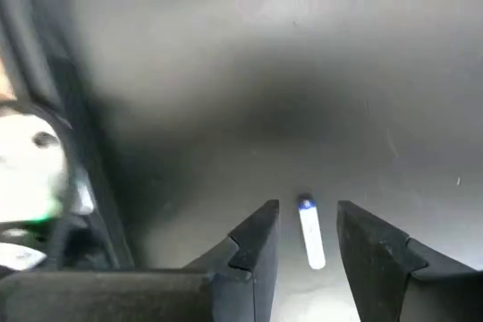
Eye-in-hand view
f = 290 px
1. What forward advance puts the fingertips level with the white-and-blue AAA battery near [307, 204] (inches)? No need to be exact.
2 in in the pointing direction.
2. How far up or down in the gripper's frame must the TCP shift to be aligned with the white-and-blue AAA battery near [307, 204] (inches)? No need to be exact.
Go 1 in down.
